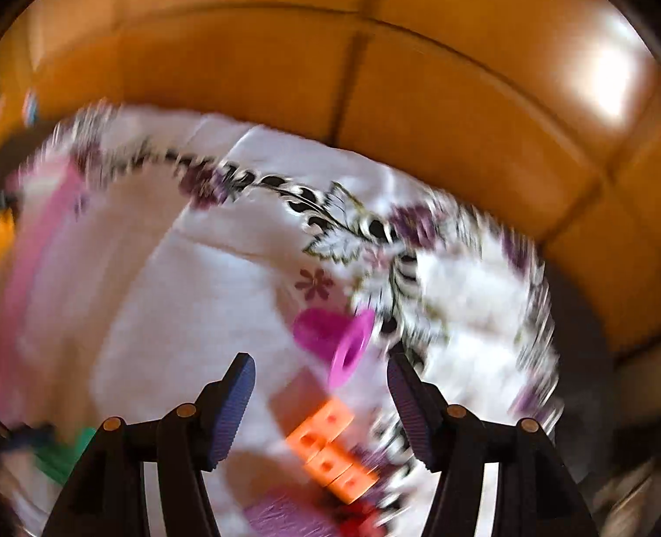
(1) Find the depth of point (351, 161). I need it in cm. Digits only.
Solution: 28.8
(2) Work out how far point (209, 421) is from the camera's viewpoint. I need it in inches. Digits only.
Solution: 2.6
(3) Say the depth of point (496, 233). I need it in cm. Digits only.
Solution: 28.8
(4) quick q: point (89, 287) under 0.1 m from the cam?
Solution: Nope.
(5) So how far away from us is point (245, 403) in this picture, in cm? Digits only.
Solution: 9.4
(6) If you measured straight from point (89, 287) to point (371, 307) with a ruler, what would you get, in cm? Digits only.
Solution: 23.3
